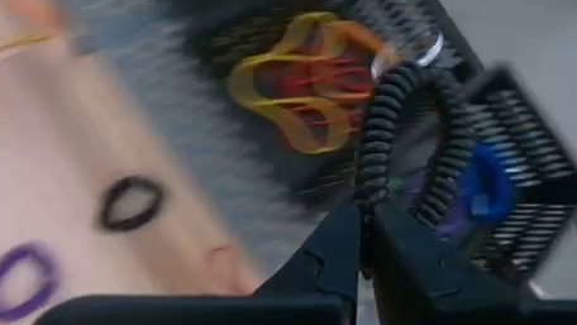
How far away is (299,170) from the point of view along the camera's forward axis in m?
0.260

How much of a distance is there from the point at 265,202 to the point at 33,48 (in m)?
0.262

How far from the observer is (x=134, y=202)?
0.360 m

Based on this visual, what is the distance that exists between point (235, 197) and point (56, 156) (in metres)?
0.192

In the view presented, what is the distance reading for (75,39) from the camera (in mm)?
376

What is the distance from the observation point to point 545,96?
5.412 feet

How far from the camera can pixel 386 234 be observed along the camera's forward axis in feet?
0.270

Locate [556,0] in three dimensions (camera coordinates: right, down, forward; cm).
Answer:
(127.7, -77.3, 178.8)

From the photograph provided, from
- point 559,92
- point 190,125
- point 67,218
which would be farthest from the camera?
point 559,92

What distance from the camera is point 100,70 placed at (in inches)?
14.82

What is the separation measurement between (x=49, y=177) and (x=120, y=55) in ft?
0.518

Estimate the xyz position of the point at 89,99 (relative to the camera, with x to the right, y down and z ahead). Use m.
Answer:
(-0.170, -0.055, 0.369)

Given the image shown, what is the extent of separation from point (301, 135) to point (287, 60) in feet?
0.167

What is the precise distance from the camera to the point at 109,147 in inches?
14.41

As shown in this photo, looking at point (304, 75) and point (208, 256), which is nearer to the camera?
point (304, 75)

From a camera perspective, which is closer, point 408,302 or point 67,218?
point 408,302

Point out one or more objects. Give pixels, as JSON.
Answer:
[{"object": "black coiled rubber band", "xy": [400, 122]}]

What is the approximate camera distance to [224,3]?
0.884ft
